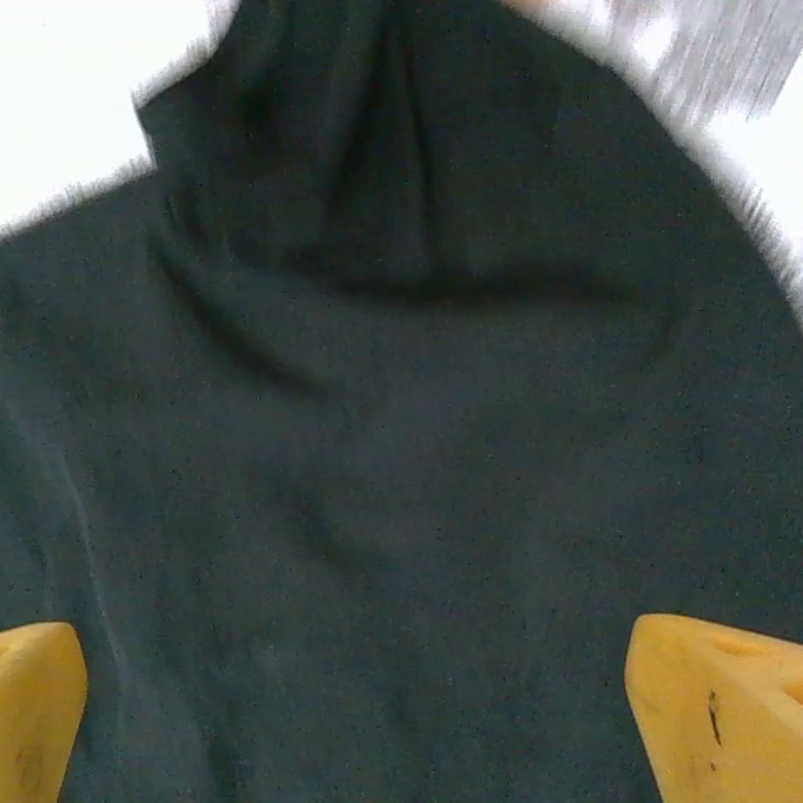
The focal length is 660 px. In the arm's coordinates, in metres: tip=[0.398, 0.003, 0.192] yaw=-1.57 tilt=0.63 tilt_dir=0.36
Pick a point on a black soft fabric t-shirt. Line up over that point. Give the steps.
Black soft fabric t-shirt: at (422, 385)
Spot straight below the gripper: (459, 551)
Gap right in the image: about -0.012 m
Gap up in the image: about 0.067 m
Image right, in the arm's axes = (cos(yaw), sin(yaw)) = (cos(-1.57), sin(-1.57)) = (0.001, -1.000)
Image up, in the arm's axes = (-sin(yaw), cos(yaw)) = (1.000, 0.001)
Move = gap right * image right + gap up * image up = -0.012 * (0.001, -1.000) + 0.067 * (1.000, 0.001) = (0.067, 0.012) m
Target = tip + move = (0.398, 0.003) + (0.067, 0.012) = (0.465, 0.015) m
Length of the move = sqrt(0.067^2 + 0.012^2) = 0.068 m
Lined up already (within 0.02 m)? 0.068 >= 0.02, so no
